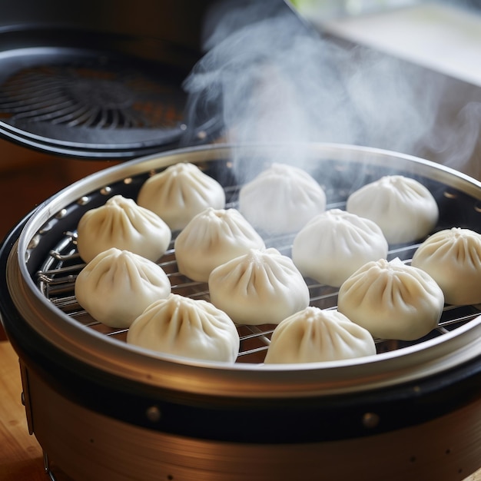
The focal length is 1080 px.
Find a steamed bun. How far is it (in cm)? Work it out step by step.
Pixel: (318, 338)
Endpoints: (270, 340), (372, 336)
Size in the image = √((372 − 270)² + (340 − 336)²) = 102 px
Physical size ≈ 5.9 cm
Distance = focal length × physical size / size in the image = 1080 × 5.9 / 102 = 62.5 cm
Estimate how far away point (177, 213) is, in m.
0.814
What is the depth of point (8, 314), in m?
0.623
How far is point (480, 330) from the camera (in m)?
0.596
